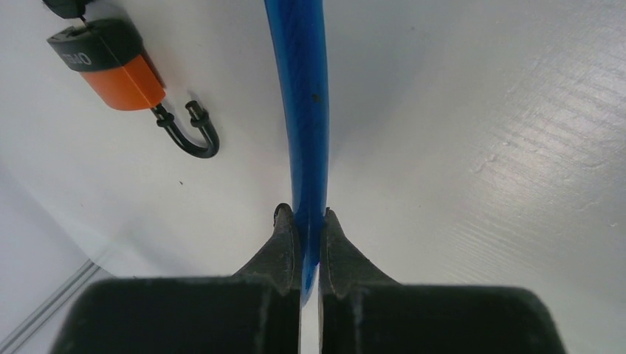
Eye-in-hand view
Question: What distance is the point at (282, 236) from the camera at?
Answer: ~0.105 m

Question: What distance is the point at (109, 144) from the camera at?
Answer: ~0.262 m

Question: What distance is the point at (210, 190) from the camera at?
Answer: ~0.237 m

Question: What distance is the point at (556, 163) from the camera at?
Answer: ~0.108 m

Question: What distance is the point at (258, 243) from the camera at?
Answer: ~0.265 m

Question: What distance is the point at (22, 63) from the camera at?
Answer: ~0.234 m

